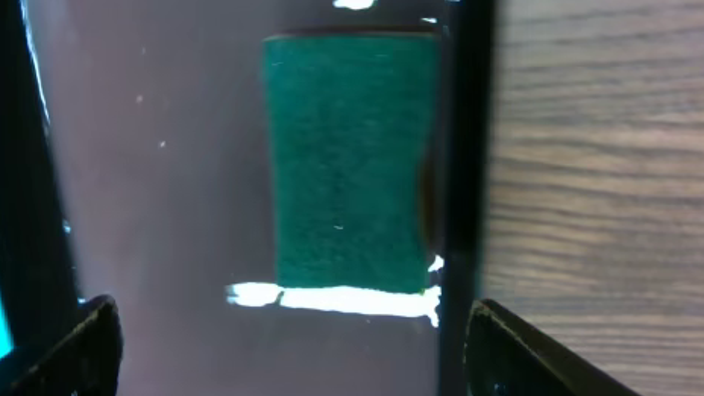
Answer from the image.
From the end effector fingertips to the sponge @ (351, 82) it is eight centimetres.
